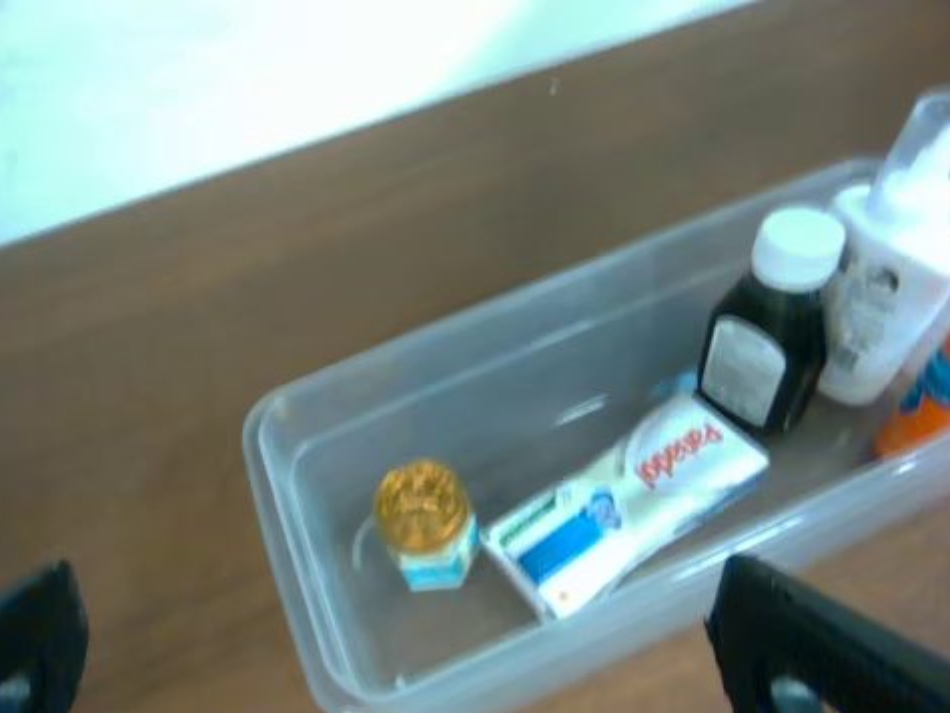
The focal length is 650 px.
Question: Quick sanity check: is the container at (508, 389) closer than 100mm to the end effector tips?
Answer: No.

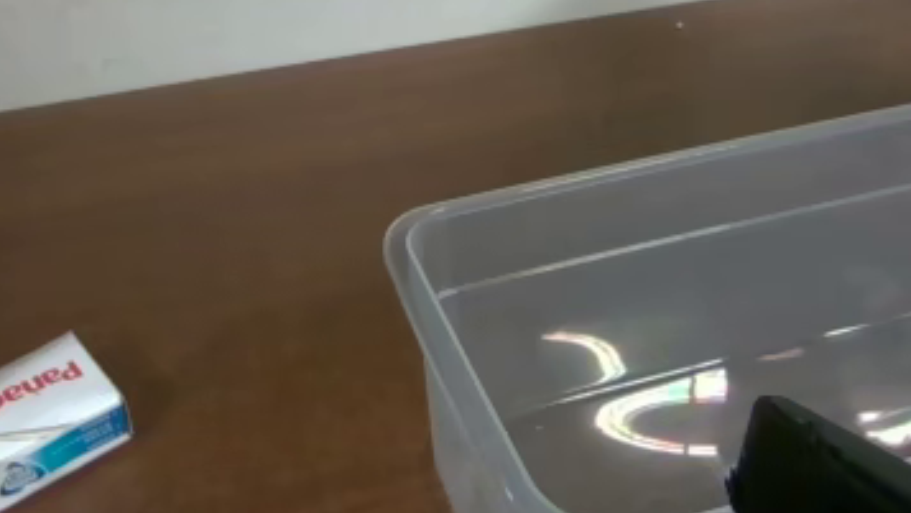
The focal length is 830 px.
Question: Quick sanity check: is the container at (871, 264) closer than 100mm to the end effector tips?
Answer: No.

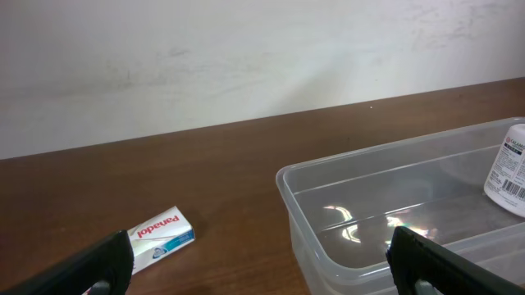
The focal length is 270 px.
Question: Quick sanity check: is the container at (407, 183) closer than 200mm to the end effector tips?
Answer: No.

